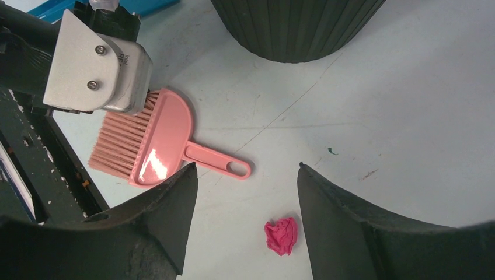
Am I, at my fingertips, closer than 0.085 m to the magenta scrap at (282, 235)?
Nope.
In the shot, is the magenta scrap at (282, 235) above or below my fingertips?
Below.
